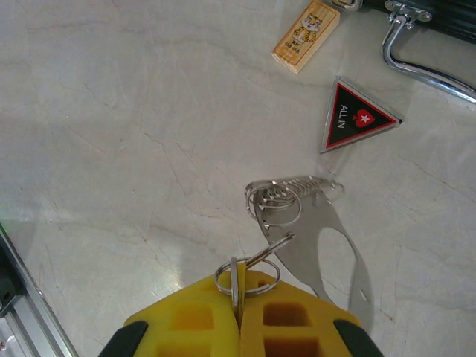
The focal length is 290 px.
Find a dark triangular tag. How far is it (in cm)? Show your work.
Location: (355, 118)
Endpoints: (328, 114), (393, 127)
Span in pixels = √((393 - 328)² + (127 - 114)²) = 66 px
Real span ≈ 5.3 cm
Depth = focal length × real span / span in pixels = 290 × 5.3 / 66 = 23.3 cm
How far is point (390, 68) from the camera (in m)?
0.247
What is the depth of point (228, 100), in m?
0.291
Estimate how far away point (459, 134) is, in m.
0.228
